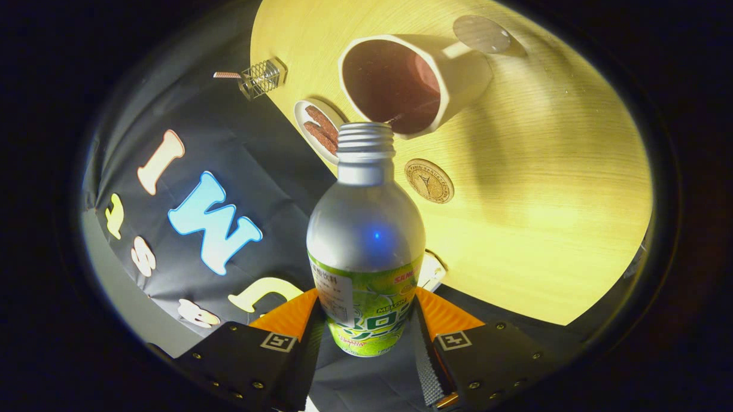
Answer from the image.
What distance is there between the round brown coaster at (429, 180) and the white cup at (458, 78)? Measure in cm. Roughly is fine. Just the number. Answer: 24
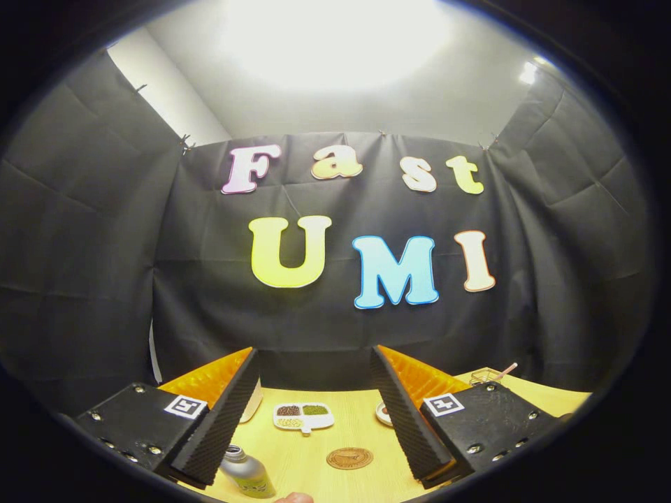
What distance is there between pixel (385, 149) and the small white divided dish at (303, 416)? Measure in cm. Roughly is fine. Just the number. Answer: 133
